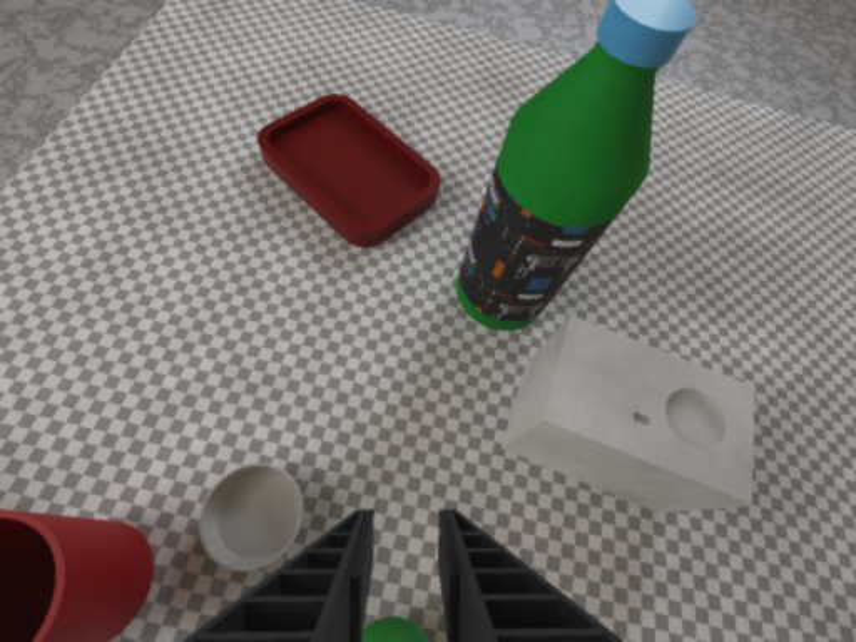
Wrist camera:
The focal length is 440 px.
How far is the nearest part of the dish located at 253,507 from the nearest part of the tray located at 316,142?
165 millimetres
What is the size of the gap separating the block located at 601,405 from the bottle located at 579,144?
25 millimetres
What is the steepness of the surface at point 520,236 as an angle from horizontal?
90 deg
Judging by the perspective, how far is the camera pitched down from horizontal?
63 deg
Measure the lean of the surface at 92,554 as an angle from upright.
1 deg
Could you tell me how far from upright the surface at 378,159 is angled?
90 deg
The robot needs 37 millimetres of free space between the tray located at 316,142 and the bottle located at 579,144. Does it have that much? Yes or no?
Yes
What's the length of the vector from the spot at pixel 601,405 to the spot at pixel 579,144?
123 millimetres
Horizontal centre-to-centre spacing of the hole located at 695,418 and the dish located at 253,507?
225 millimetres
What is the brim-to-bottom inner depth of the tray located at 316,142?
10 millimetres
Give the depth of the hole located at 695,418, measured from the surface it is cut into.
5 millimetres
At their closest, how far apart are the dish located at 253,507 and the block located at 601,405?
121 millimetres
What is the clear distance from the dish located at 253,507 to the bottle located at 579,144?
157 millimetres
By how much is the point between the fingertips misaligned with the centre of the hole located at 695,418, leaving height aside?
158 millimetres
